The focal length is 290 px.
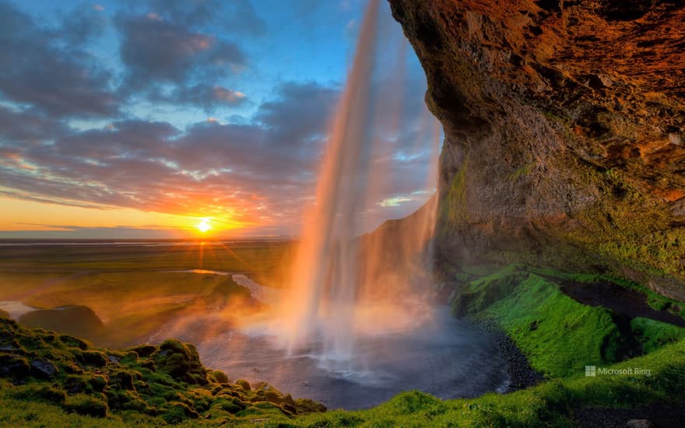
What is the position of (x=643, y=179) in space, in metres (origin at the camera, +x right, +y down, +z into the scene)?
(18.10, -2.08, 17.69)

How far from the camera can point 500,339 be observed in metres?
26.7

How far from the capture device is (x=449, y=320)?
3366 centimetres

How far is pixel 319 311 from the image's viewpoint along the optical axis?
35938mm

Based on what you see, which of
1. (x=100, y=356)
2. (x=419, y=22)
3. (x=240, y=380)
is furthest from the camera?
(x=419, y=22)

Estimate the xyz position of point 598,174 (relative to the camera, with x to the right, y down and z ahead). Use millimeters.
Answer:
(18466, -2830, 21172)

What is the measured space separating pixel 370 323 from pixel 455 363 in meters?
11.9

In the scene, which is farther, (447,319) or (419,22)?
(447,319)

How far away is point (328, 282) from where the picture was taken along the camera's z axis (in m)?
41.7

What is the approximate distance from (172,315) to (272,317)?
13440mm

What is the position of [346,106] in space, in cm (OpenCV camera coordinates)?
(52, -1302, 3550)

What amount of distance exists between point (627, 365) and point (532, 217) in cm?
1964

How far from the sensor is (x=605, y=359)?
18906 millimetres

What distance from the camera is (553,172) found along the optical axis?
25953 mm

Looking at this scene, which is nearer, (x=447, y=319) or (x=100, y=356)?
(x=100, y=356)

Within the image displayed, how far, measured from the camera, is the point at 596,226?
26703 mm

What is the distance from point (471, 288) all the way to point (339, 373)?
2499 centimetres

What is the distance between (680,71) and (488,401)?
13631mm

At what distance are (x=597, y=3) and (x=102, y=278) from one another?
84.0m

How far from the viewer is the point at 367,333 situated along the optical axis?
29484 millimetres

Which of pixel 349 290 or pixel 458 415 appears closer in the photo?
pixel 458 415

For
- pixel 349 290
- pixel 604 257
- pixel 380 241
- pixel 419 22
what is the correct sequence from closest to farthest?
pixel 419 22
pixel 604 257
pixel 349 290
pixel 380 241

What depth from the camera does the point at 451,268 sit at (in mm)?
52906
